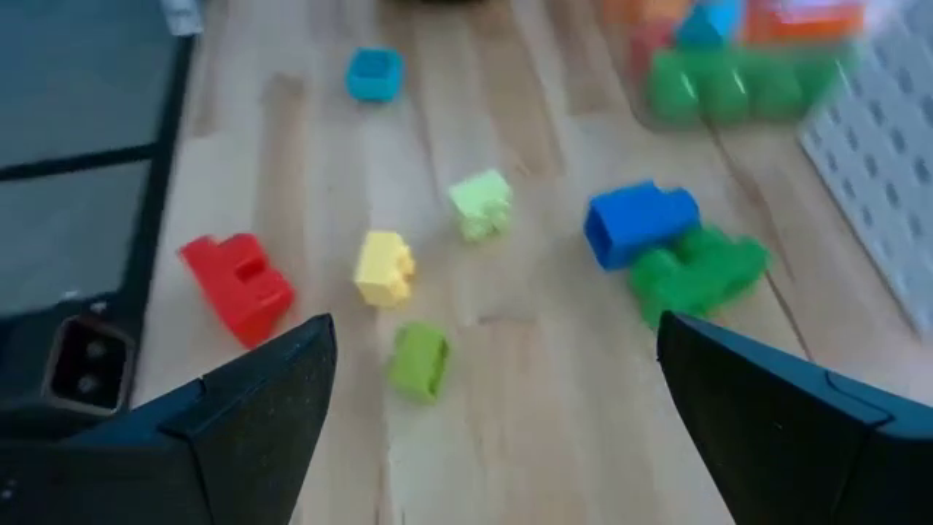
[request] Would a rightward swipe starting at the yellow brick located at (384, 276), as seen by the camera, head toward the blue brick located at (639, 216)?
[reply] Yes
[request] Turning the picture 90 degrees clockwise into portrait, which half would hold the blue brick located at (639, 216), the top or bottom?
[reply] Bottom
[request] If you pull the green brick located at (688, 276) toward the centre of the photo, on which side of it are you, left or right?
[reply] Left
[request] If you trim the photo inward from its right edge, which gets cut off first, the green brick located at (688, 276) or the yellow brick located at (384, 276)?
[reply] The green brick
